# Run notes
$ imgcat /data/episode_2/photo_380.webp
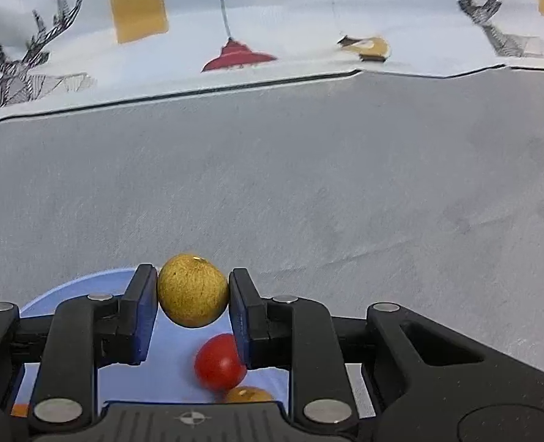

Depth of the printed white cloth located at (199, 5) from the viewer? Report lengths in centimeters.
48.9 cm
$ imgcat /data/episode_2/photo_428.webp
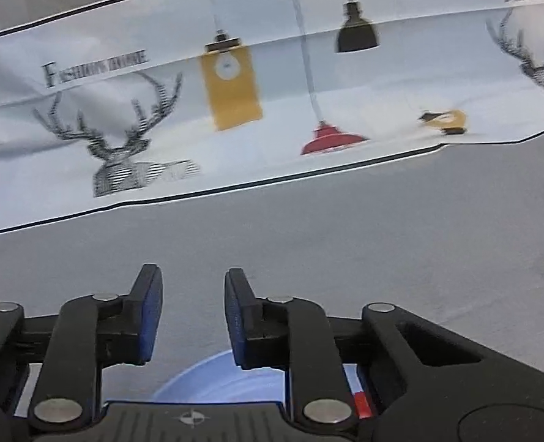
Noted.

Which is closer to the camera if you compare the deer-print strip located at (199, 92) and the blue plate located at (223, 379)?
The blue plate
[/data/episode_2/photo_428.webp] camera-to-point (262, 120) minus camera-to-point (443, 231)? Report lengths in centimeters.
15.5 cm
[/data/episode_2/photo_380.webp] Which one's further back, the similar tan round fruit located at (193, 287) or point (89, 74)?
Point (89, 74)
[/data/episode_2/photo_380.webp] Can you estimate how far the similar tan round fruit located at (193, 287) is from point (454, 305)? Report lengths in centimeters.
22.0 cm
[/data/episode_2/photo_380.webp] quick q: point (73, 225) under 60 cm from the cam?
Yes
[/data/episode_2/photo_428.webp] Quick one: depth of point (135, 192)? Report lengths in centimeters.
47.5 cm
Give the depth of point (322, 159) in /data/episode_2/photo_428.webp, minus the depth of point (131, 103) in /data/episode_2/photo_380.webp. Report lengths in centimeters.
8.0 cm
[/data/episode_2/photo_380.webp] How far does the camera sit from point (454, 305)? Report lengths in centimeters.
29.1 cm
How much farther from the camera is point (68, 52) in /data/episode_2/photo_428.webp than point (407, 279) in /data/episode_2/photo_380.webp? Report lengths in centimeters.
17.5 cm
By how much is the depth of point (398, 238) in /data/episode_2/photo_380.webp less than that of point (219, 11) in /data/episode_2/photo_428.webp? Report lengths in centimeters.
17.2 cm
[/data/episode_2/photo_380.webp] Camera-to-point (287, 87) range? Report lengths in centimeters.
43.8 cm
